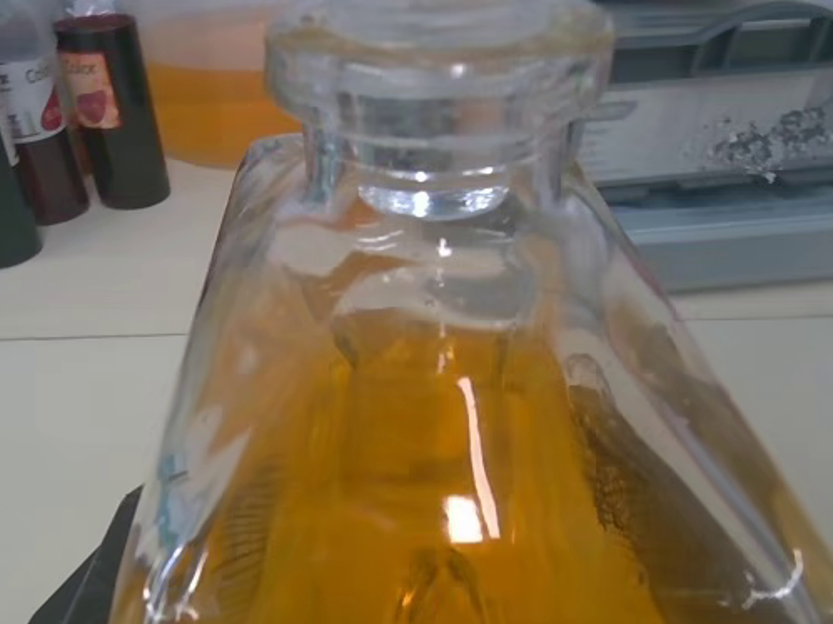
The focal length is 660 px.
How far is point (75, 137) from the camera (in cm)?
31.8
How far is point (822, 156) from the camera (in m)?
0.271
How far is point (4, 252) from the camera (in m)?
0.292
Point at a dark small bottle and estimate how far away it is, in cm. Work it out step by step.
Location: (100, 92)
Endpoints: (78, 118), (150, 103)
Apparent size = sqrt((150 - 78)**2 + (118 - 103)**2) = 74 px
Physical size ~ 3.5 cm
Distance from the camera = focal length * physical size / apparent size = 660 * 3.5 / 74 = 31.2 cm
